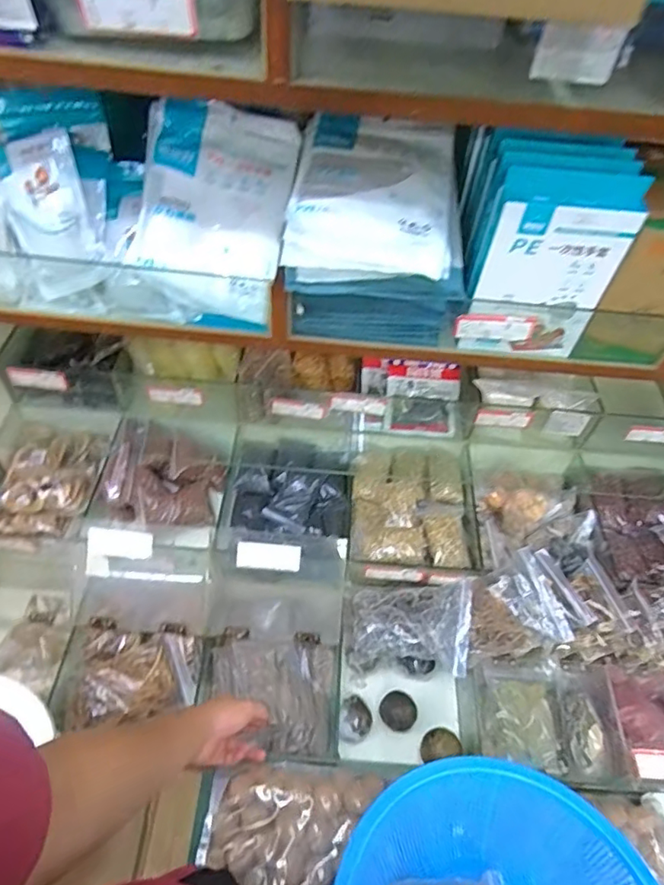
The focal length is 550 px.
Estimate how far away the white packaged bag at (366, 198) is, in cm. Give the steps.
Edge pixels: (287, 205), (453, 205)
Physical size ≈ 18.8 cm
Size in the image = 453 - 287 = 166 px
Depth = focal length · physical size / size in the image = 550 · 18.8 / 166 = 62.3 cm
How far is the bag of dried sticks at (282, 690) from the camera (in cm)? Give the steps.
Edge pixels: (206, 696), (332, 696)
Physical size ≈ 18.7 cm
Size in the image = 332 - 206 = 126 px
Depth = focal length · physical size / size in the image = 550 · 18.7 / 126 = 81.6 cm
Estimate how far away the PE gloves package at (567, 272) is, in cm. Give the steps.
Edge pixels: (460, 347), (652, 180)
Physical size ≈ 27.6 cm
Size in the image = √((652 - 460)² + (347 - 180)²) = 254 px
Depth = focal length · physical size / size in the image = 550 · 27.6 / 254 = 59.8 cm
